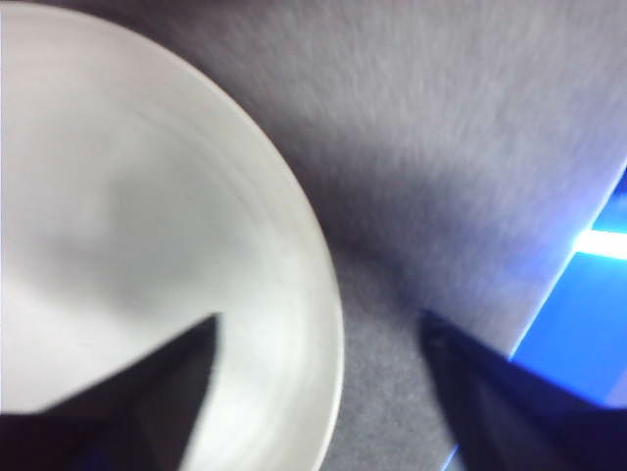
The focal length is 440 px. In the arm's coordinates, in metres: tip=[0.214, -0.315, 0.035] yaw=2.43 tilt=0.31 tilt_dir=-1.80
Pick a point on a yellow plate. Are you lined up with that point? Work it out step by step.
Yellow plate: at (148, 245)
Spot straight below the gripper: (326, 316)
Gap right in the picture ~ -0.061 m
Gap up in the picture ~ 0.022 m
Picture right, in the arm's axes = (cos(yaw), sin(yaw)) = (cos(2.43), sin(2.43)) = (-0.757, 0.653)
Picture up, in the arm's axes = (-sin(yaw), cos(yaw)) = (-0.653, -0.757)
Move = gap right * picture right + gap up * picture up = -0.061 * (-0.757, 0.653) + 0.022 * (-0.653, -0.757) = (0.032, -0.056) m
Goal = tip + move = (0.214, -0.315) + (0.032, -0.056) = (0.246, -0.371) m
Length of the move = sqrt(0.032**2 + (-0.056)**2) = 0.064 m
Lined up (within 0.02 m)? 0.064 >= 0.02, so no
